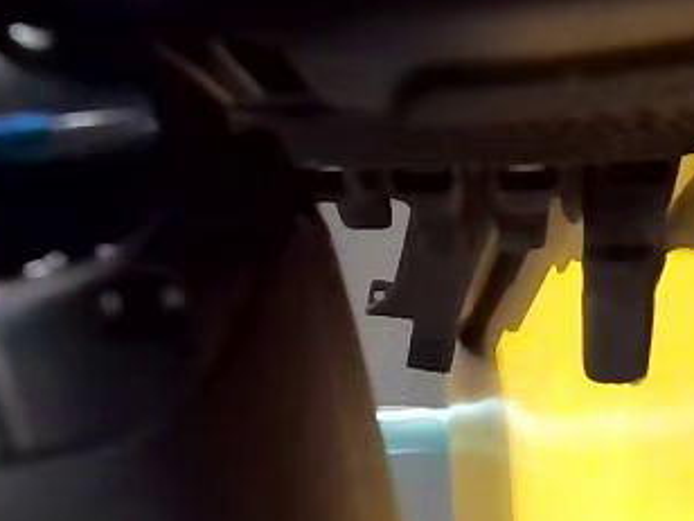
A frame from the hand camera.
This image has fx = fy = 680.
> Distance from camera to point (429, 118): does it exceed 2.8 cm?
yes
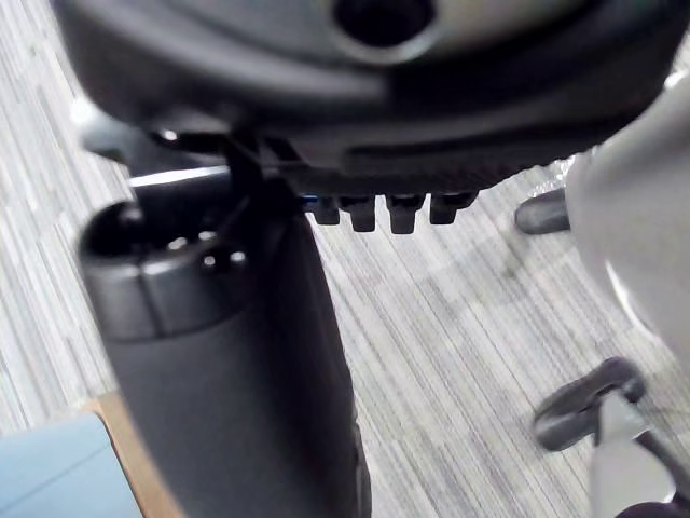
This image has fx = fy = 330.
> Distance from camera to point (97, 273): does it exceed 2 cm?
yes
